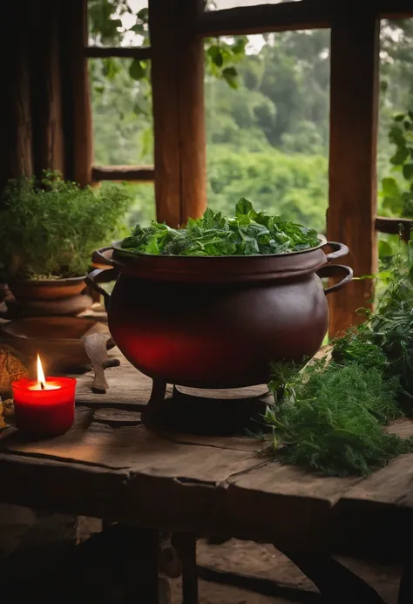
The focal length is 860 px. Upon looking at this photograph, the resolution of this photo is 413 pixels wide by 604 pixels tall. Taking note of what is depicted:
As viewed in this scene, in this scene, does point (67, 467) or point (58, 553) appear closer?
point (67, 467)

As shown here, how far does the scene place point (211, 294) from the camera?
220cm

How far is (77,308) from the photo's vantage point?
3277mm

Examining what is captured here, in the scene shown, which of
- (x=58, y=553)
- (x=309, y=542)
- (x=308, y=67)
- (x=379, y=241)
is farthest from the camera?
(x=308, y=67)

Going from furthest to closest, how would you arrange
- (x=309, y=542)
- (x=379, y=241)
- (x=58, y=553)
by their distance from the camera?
1. (x=379, y=241)
2. (x=58, y=553)
3. (x=309, y=542)

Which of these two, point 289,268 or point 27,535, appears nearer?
point 289,268

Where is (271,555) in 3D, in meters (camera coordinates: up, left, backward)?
(-1.11, -0.28, -3.79)

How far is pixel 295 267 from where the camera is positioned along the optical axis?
2.23m

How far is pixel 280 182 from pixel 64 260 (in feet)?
15.1

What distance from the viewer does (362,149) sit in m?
3.40

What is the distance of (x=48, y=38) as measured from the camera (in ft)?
12.8

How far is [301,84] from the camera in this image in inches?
289

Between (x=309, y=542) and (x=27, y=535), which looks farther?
(x=27, y=535)

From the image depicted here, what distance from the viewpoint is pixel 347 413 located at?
214 centimetres

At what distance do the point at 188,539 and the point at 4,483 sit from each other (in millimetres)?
576

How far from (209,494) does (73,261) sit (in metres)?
1.60

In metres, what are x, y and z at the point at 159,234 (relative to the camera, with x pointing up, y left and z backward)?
(0.19, 0.13, -2.37)

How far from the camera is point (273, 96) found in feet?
24.7

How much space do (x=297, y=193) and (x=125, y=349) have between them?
17.7ft

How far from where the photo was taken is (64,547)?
10.3 ft

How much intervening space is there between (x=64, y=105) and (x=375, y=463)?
2610 millimetres

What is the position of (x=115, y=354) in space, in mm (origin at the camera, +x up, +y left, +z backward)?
(-196, 341, -3236)

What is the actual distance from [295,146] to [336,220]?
4238 millimetres
